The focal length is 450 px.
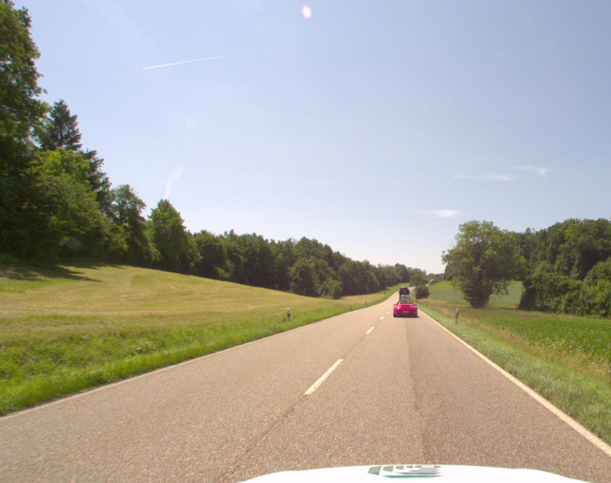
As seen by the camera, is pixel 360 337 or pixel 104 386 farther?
pixel 360 337

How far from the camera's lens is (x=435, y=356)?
1094cm

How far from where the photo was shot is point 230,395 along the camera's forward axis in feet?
23.3

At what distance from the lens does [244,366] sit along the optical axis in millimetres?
10256

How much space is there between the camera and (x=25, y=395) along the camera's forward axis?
727 centimetres

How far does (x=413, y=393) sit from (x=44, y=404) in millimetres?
5372

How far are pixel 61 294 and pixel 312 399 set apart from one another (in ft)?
76.3

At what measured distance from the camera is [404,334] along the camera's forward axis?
58.4 ft

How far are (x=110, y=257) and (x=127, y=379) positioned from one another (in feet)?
251

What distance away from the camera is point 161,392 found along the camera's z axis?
7672 mm

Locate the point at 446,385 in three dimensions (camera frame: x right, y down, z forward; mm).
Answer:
(2442, 2425, 7229)

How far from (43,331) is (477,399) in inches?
411

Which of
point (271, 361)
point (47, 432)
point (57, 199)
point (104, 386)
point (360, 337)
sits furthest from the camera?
point (57, 199)

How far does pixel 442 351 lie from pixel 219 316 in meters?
14.4

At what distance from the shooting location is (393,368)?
30.4ft

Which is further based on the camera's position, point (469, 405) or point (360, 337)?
point (360, 337)

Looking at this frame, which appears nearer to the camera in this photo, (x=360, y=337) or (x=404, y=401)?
(x=404, y=401)

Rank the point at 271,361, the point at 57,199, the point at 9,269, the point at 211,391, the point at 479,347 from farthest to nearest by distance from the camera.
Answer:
the point at 57,199 > the point at 9,269 > the point at 479,347 > the point at 271,361 > the point at 211,391

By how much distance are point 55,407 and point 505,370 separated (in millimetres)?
7642

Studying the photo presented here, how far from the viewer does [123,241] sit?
87625 mm

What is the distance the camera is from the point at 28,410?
6840mm

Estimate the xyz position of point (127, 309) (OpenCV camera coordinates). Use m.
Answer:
(-7.62, 3.12, 22.03)

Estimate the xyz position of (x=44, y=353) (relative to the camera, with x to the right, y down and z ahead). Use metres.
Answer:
(-5.39, 2.42, 10.81)
